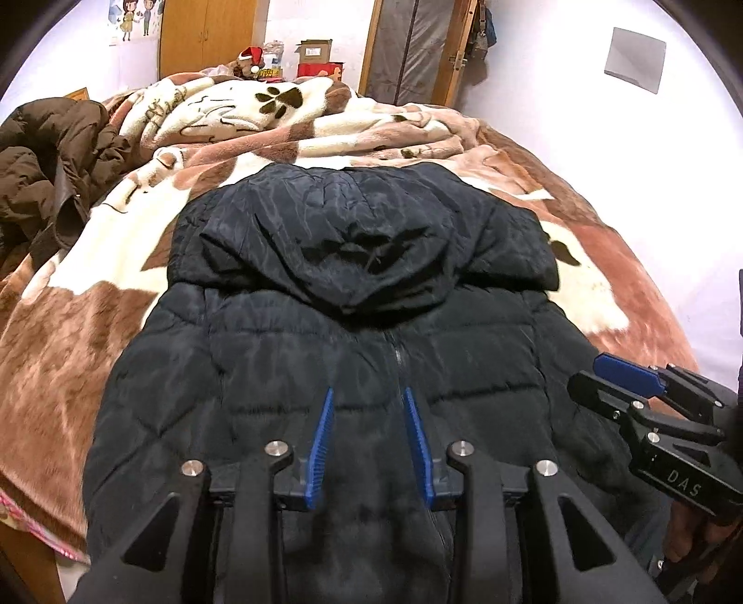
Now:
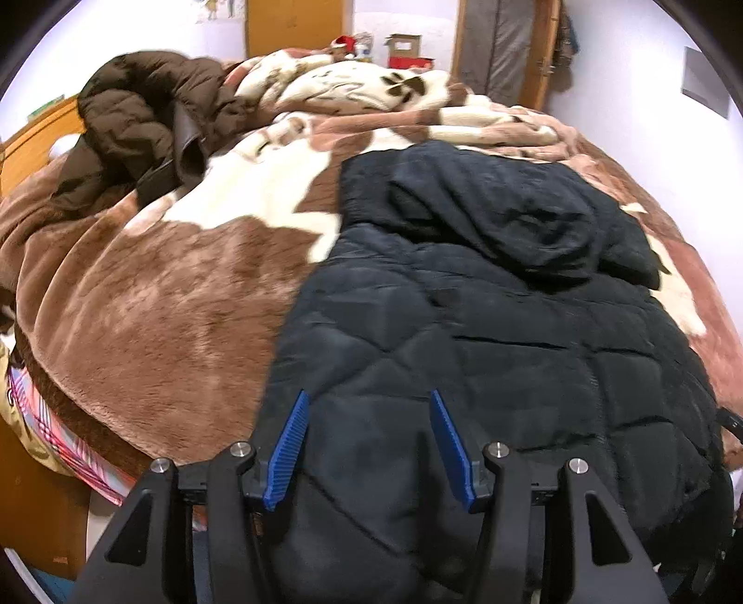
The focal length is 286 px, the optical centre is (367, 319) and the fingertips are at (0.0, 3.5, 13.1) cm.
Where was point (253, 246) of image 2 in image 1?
[103, 314]
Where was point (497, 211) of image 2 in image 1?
[310, 245]
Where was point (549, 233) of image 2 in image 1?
[375, 261]
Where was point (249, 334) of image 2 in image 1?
[88, 412]
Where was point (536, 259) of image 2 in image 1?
[353, 297]
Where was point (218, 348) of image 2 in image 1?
[72, 424]
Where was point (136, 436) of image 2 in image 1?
[40, 498]
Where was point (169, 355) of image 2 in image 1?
[48, 430]
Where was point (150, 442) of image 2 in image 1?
[48, 503]
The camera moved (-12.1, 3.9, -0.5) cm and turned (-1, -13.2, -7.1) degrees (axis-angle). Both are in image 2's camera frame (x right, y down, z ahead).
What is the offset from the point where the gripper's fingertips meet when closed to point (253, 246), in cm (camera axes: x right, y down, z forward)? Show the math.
In image 1: (103, 314)
Lens distortion: too large to triangulate
Depth ≈ 30.7 cm
Right of the camera ≈ -13.3 cm
Down from the camera ≈ -8.5 cm
From the fingertips = (right, down, depth) - fingertips = (-13.3, -8.5, 30.7) - (0.0, 3.5, 13.1) = (-13.3, -12.0, 17.6) cm
If I closed now, would that point be between the fingertips? no
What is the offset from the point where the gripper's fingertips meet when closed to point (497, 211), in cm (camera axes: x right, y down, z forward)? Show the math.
In image 1: (310, 245)
Lens distortion: too large to triangulate
Depth ≈ 26.7 cm
Right of the camera ≈ 13.9 cm
Down from the camera ≈ -11.5 cm
From the fingertips = (right, down, depth) - fingertips = (13.9, -11.5, 26.7) - (0.0, 3.5, 13.1) = (13.9, -15.0, 13.6) cm
If I closed now, would that point be between the fingertips? no
